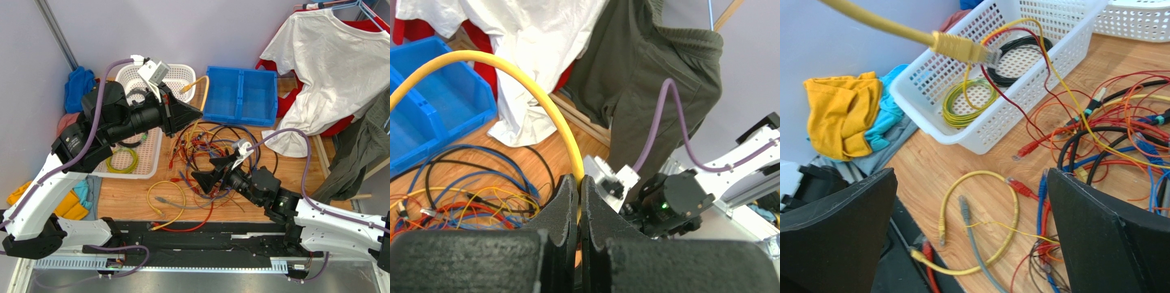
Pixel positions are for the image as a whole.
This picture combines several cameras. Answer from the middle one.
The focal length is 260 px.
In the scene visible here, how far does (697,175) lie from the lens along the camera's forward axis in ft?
1.352

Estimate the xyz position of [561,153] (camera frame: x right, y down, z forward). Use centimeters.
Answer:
(-6.6, 1.9, 74.7)

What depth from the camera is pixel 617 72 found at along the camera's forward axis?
685 millimetres

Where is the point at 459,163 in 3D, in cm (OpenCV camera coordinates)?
(-29.9, 4.0, 61.8)

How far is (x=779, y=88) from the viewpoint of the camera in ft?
2.018

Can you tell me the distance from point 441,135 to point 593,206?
57.6 cm

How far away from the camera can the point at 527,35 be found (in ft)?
2.399

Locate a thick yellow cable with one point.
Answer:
[501,67]

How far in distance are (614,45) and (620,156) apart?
0.917ft

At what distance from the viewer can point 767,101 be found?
0.644 metres

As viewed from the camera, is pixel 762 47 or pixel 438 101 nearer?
pixel 762 47

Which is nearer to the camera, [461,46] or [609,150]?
[609,150]

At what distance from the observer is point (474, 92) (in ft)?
2.219

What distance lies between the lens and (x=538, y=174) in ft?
2.242

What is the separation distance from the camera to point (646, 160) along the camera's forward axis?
23.03 inches

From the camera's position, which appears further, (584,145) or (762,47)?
(584,145)

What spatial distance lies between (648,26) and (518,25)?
0.364m

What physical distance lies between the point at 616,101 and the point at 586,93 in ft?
0.553
